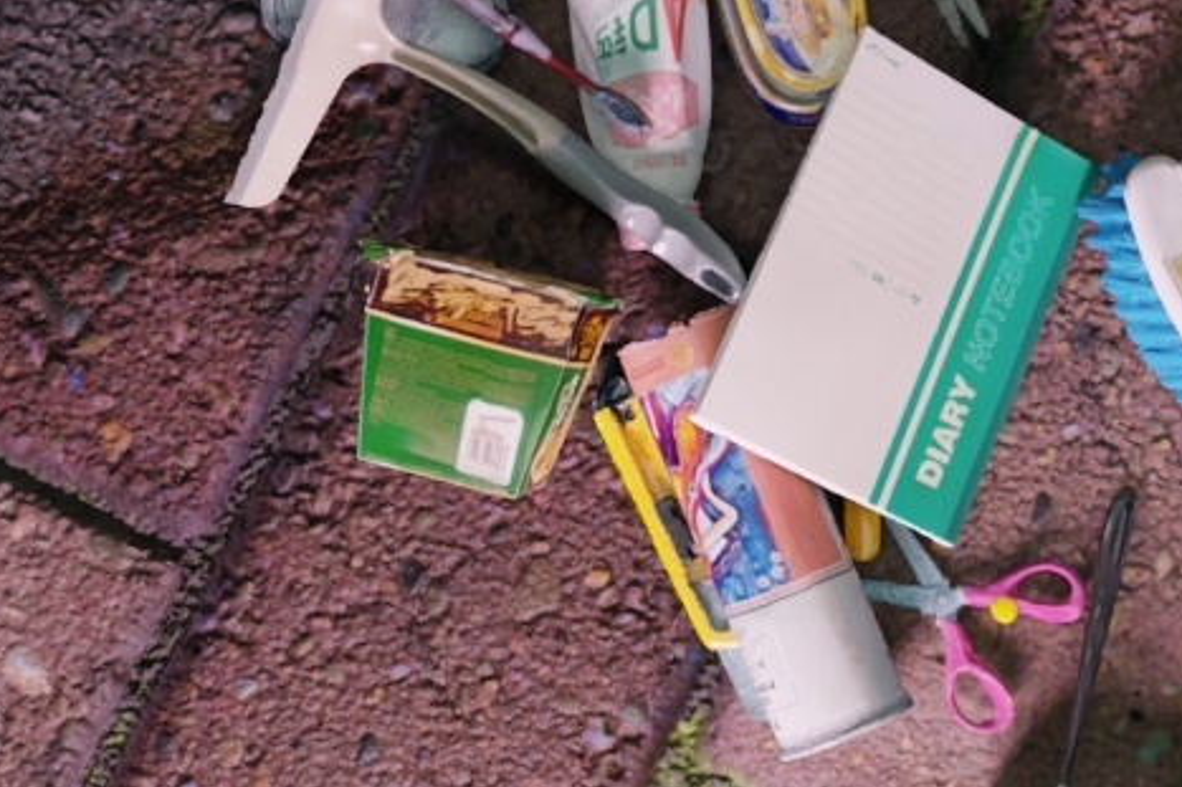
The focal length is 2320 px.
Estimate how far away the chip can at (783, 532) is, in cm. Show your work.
Edge pixels: (674, 325), (843, 744)
Physical span parallel to the image plane: about 21.9 cm
Span in the image = sqrt((843 - 674)^2 + (744 - 325)^2) = 452 px
Depth = focal length * physical span / span in the image = 2320 * 21.9 / 452 = 112.4 cm
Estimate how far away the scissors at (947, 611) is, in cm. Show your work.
Edge pixels: (887, 529), (1085, 613)
Physical span parallel to the image plane: about 10.7 cm
Span in the image = sqrt((1085 - 887)^2 + (613 - 529)^2) = 215 px
Depth = focal length * physical span / span in the image = 2320 * 10.7 / 215 = 115.5 cm
